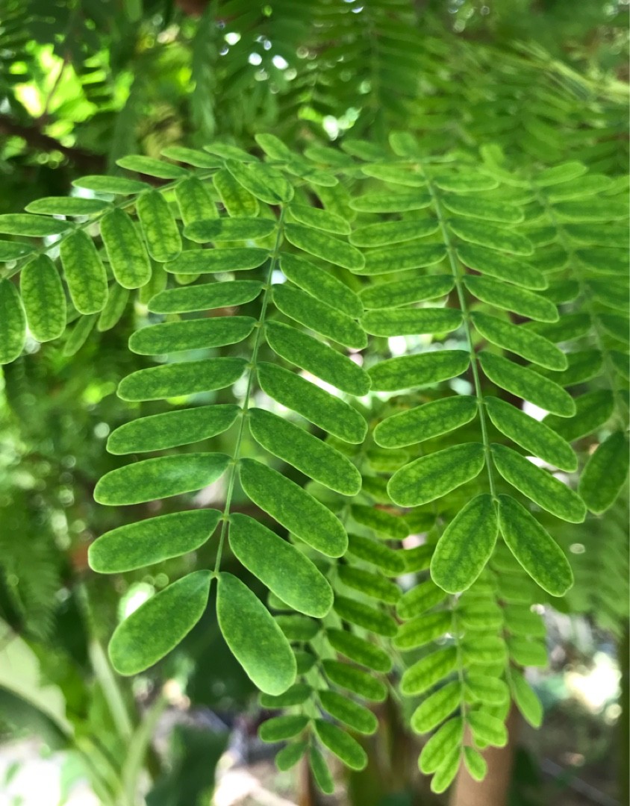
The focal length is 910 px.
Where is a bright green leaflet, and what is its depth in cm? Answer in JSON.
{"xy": [253, 636], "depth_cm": 12.7}
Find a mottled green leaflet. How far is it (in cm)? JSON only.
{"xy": [159, 477], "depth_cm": 13.8}
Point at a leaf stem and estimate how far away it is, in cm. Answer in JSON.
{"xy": [249, 391], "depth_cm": 14.3}
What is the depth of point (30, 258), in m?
0.155
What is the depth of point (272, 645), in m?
0.127
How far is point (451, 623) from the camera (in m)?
0.187
